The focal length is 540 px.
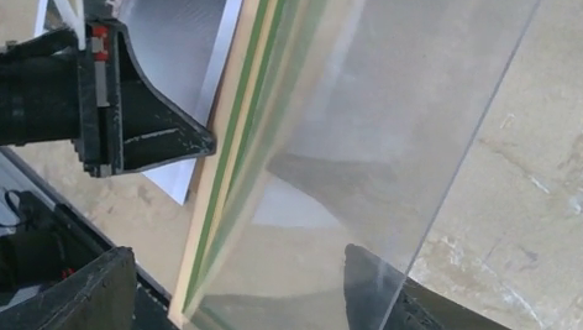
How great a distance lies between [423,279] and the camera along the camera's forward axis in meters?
0.334

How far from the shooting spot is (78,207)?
1.870 ft

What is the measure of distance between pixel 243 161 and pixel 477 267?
0.184m

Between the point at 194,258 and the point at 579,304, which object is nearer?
the point at 579,304

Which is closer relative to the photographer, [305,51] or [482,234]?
[482,234]

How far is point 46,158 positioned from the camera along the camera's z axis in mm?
604

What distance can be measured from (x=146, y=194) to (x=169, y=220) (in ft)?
0.127

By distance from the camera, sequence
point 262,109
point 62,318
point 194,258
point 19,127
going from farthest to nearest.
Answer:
point 194,258, point 262,109, point 19,127, point 62,318

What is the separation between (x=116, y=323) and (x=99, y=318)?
0.016 m

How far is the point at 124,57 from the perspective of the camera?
13.05 inches

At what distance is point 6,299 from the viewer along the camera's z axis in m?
0.522

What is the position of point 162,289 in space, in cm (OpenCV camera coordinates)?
(-12.2, 11.7, 49.6)

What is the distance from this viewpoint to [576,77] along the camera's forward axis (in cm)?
27.6

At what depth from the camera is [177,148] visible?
388mm

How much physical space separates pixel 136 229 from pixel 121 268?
1.298ft

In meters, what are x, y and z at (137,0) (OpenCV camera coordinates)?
(-0.139, -0.148, 0.472)

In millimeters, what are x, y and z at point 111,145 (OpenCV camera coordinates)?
(-117, -13, 341)

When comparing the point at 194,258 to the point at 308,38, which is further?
the point at 194,258

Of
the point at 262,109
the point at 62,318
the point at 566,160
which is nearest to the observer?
the point at 62,318

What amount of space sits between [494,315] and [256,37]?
239 mm

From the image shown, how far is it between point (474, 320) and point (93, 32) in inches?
11.02

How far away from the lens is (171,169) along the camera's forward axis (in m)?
0.461

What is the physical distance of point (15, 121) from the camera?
1.003ft
